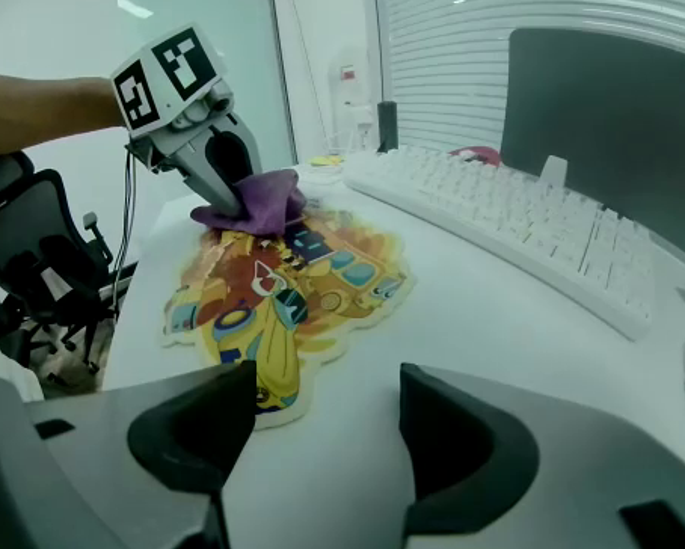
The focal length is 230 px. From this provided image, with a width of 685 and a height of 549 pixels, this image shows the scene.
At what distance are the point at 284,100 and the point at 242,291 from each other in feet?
5.01

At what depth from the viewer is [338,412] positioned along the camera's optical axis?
10.2cm

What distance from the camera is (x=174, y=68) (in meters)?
0.11

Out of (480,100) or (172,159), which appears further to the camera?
(480,100)

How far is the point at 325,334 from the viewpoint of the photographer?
136 mm

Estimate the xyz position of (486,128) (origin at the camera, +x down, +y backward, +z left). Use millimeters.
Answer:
(-290, -378, -305)

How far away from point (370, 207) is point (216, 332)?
8.33 inches

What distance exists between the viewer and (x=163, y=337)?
13.2 centimetres

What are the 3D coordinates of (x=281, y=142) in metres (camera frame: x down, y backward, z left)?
(-0.893, -1.353, 0.404)

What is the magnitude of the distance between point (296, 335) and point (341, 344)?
0.092 feet

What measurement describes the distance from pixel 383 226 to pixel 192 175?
198 mm

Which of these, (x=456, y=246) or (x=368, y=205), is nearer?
(x=456, y=246)

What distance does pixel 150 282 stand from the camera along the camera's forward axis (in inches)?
7.05

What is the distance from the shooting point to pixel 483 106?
357 millimetres

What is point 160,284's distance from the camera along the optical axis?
17.7 centimetres

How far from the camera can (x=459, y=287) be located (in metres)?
0.16

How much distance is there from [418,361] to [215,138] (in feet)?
0.88

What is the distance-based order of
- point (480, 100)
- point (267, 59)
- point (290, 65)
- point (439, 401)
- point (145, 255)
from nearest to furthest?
1. point (439, 401)
2. point (145, 255)
3. point (480, 100)
4. point (267, 59)
5. point (290, 65)

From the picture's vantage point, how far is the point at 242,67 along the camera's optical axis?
947 millimetres

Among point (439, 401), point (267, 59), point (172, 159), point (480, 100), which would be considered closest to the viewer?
point (439, 401)

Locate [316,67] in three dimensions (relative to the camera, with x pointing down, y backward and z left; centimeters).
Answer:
(-154.9, -130.4, 16.6)

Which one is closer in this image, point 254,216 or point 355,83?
point 254,216

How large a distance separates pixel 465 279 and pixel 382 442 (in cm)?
12.6
